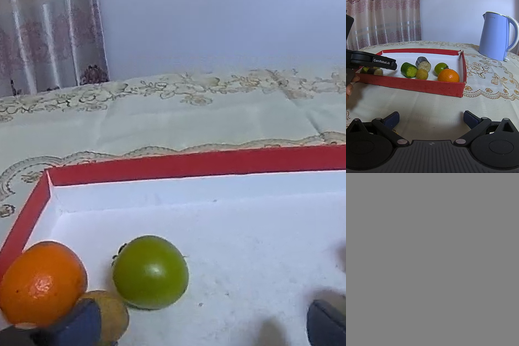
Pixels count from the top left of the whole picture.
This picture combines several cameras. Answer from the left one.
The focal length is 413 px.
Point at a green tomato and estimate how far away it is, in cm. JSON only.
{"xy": [151, 271], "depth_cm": 18.5}
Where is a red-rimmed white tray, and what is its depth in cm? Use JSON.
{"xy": [244, 160], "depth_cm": 26.7}
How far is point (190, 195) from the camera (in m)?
0.271
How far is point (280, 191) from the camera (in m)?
0.273
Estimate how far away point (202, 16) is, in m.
1.058
